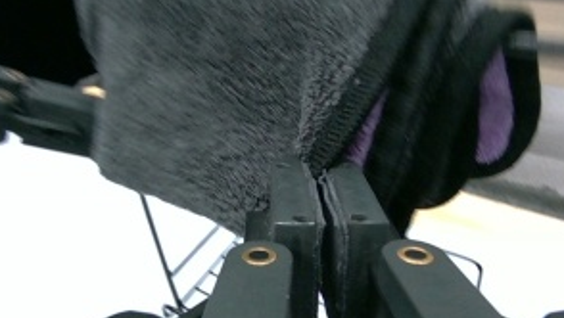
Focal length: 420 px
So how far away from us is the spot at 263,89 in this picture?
14.4 centimetres

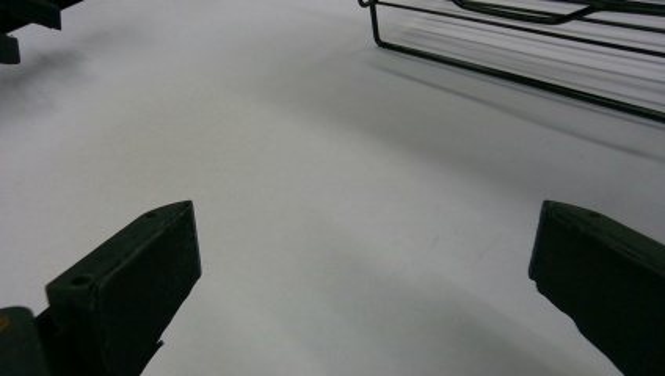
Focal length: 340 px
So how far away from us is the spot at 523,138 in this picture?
17.6 centimetres

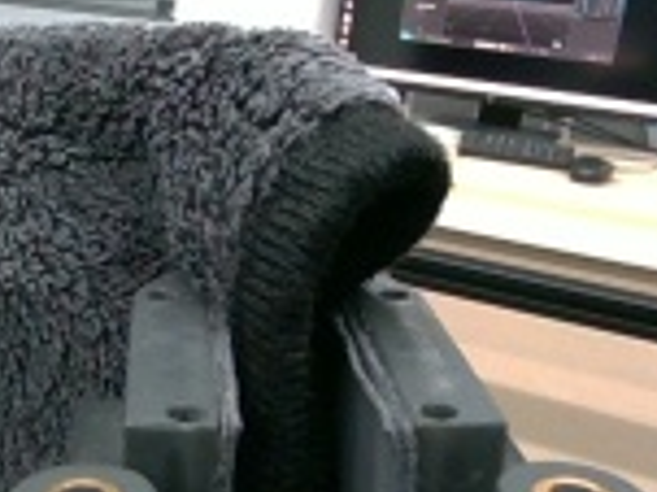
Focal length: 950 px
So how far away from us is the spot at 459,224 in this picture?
135.0 centimetres

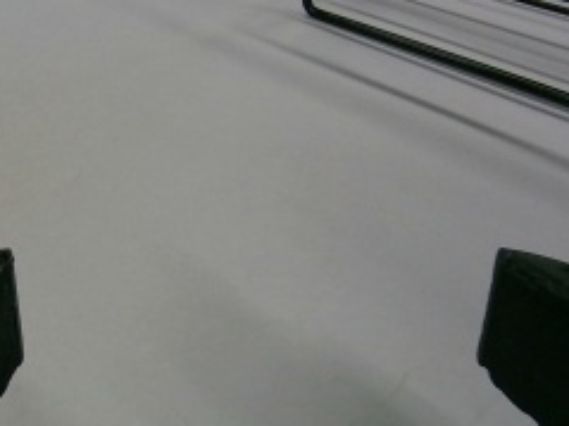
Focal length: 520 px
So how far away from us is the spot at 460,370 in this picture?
14.1 centimetres

